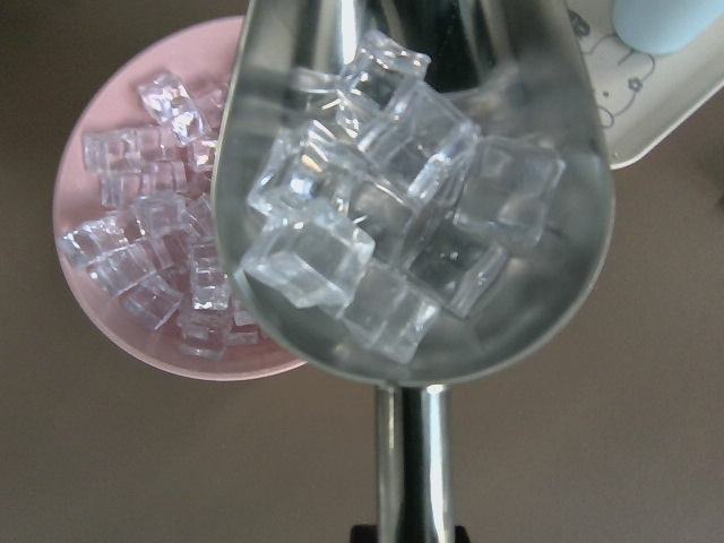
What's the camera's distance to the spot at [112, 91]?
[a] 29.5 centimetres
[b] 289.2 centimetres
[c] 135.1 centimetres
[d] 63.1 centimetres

[a]

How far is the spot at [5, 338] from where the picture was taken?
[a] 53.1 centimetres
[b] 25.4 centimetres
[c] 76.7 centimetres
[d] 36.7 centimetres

[d]

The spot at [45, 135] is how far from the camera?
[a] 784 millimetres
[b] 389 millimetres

[b]

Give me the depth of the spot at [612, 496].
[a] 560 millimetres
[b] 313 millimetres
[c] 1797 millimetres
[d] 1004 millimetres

[b]

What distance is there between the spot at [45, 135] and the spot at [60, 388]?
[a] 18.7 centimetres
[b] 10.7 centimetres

[a]

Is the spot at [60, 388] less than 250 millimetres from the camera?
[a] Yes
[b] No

[b]

